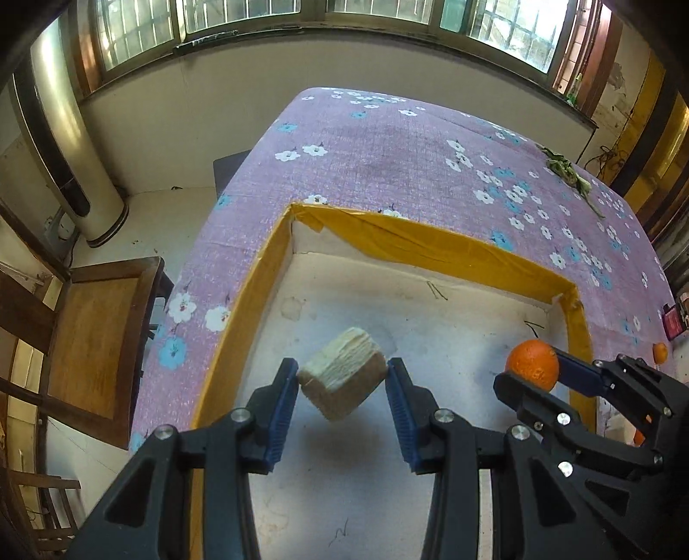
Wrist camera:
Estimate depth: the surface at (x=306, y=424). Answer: about 13.1 cm
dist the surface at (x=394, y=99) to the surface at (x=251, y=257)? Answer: about 40.1 cm
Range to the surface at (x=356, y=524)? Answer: about 10.4 cm
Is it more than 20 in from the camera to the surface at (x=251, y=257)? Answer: no
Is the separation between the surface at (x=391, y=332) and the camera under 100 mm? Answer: no
